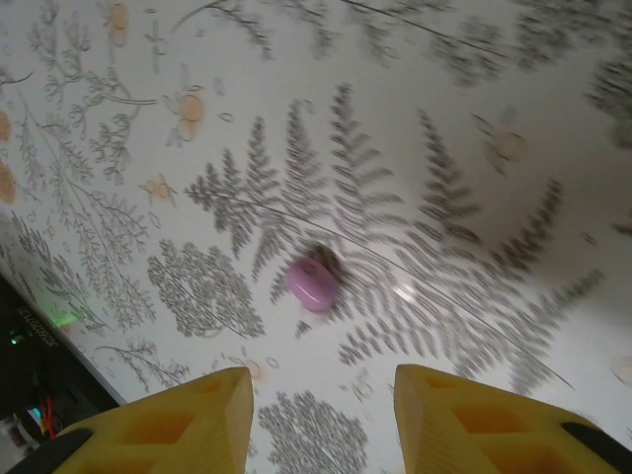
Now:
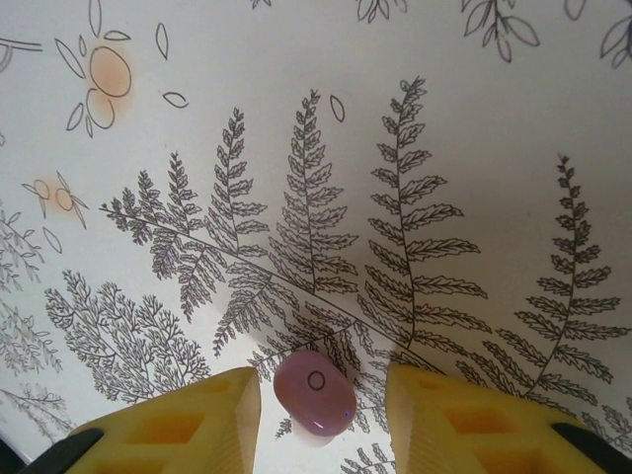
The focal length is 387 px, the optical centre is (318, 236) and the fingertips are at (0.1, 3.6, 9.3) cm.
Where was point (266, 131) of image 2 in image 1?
[273, 126]
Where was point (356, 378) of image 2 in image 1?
[339, 276]
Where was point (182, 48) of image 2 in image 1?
[229, 89]
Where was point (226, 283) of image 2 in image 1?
[258, 226]
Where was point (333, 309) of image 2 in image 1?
[321, 230]
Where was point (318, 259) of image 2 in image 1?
[308, 197]
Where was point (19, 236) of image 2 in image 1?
[134, 222]
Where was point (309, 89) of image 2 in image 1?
[293, 99]
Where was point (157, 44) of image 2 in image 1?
[216, 89]
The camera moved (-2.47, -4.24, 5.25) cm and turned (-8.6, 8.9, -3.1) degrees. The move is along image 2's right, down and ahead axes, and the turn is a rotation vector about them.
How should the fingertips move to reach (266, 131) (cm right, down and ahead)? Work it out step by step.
Match in image 1: (273, 126)
Lens distortion: small
With the camera's turn undone = (273, 126) rotated by (8.6, -8.9, 3.1) degrees = (214, 51)
Shift in y = 51 - 131 = -80 px
Pixels from centre = 51 - 236 = -185 px
Depth = (focal length × move down - pixels from centre × move ahead) / shift = (387 × (-4.24) - (-185) × 5.25) / (-80) = (-1640.88 - (-971.25)) / (-80) = -669.63 / (-80) = 8.4 cm
Right of the camera = (x - centre x) × depth / focal length = (266 - 318) × 8.4 / 387 = -1.1 cm
Down from the camera = (y - centre y) × depth / focal length = (131 - 236) × 8.4 / 387 = -2.3 cm
From the fingertips = (right, down, depth) - fingertips = (-1.1, -2.3, 8.4) - (0.1, 3.6, 9.3) = (-1.2, -5.9, -0.9) cm
If I closed now, would that point be between the fingertips? no
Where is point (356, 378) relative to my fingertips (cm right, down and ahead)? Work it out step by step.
Match in image 1: (339, 276)
Lens distortion: small
With the camera's turn undone = (339, 276) rotated by (8.6, -8.9, 3.1) degrees = (278, 217)
Shift in y = 217 - 378 = -161 px
Pixels from centre = 217 - 236 = -19 px
Depth = (focal length × move down - pixels from centre × move ahead) / shift = (387 × (-4.24) - (-19) × 5.25) / (-161) = (-1640.88 - (-99.75)) / (-161) = -1541.13 / (-161) = 9.6 cm
Right of the camera = (x - centre x) × depth / focal length = (356 - 318) × 9.6 / 387 = 0.9 cm
Down from the camera = (y - centre y) × depth / focal length = (378 - 236) × 9.6 / 387 = 3.5 cm
From the fingertips = (right, down, depth) - fingertips = (0.9, 3.5, 9.6) - (0.1, 3.6, 9.3) = (0.8, -0.1, 0.3) cm
If I closed now, would that point be between the fingertips? yes
